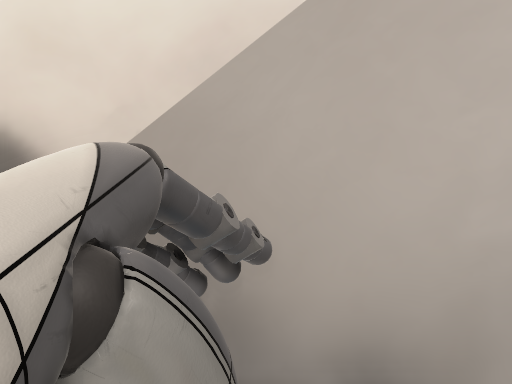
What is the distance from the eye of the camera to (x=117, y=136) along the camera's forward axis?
0.95 m

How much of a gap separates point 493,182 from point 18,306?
0.27m

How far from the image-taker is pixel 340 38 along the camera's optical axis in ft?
1.44

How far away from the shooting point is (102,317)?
3.16 inches

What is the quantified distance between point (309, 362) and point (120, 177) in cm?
20.0

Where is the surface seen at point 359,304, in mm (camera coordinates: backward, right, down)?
(-271, 61, 66)

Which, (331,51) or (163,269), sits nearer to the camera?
(163,269)

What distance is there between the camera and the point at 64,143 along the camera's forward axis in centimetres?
92.8

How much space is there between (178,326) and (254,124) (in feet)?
1.19

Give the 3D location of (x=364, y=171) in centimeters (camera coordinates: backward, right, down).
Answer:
(-32.8, 7.7, -1.5)

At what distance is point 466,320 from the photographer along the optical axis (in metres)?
0.23

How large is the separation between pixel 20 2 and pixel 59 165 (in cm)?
80.4

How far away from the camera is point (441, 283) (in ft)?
0.82

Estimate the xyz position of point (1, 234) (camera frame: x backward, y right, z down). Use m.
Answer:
(-0.070, -0.039, 0.006)

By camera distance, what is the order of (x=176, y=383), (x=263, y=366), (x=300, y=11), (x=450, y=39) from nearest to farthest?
(x=176, y=383) → (x=263, y=366) → (x=450, y=39) → (x=300, y=11)

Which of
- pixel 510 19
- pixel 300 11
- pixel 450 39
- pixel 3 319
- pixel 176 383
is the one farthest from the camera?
pixel 300 11

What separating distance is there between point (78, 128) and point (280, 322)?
0.75 metres

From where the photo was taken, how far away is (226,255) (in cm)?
20.2

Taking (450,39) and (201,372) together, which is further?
(450,39)

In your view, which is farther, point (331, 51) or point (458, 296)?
point (331, 51)

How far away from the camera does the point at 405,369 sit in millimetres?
236

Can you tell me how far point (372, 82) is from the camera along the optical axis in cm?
37.7

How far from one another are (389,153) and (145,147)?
223mm
